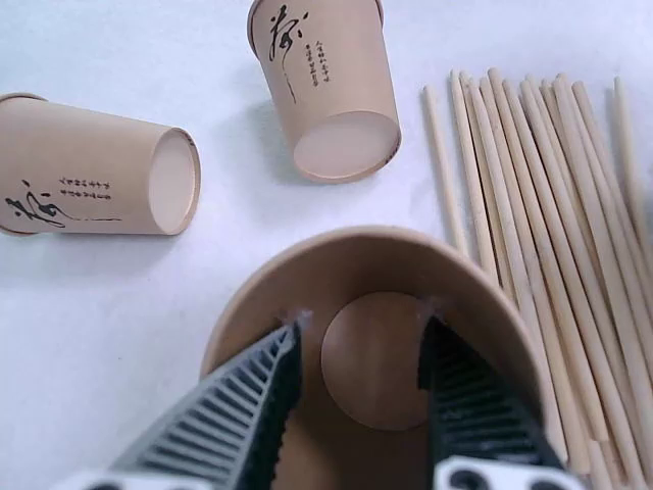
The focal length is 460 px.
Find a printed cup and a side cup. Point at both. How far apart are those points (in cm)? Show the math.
Printed cup: at (327, 71), depth ≈ 20.2 cm
Side cup: at (83, 184), depth ≈ 20.7 cm
Offset across the image ≈ 12.0 cm
Depth offset = 20.7 − 20.2 = 0.5 cm
Distance = √(offset across the image² + depth offset²) = √(12.0² + 0.5²) = 12.0 cm
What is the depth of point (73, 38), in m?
0.378
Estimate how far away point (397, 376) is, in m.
0.162
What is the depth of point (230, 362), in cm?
10.8
